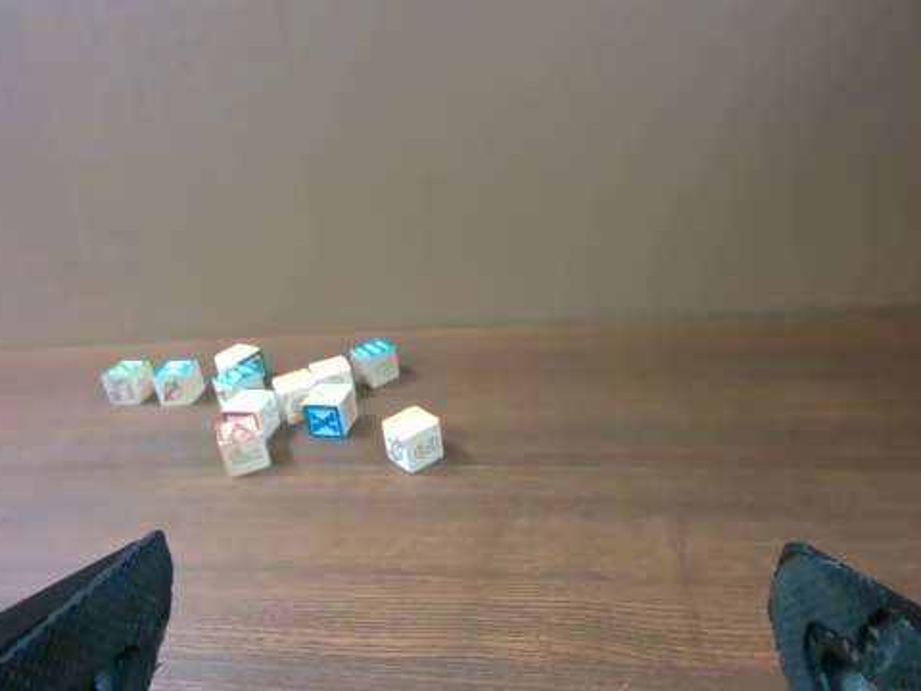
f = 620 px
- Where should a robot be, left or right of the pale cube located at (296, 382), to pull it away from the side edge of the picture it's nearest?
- Right.
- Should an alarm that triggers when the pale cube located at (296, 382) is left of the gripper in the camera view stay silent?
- No.
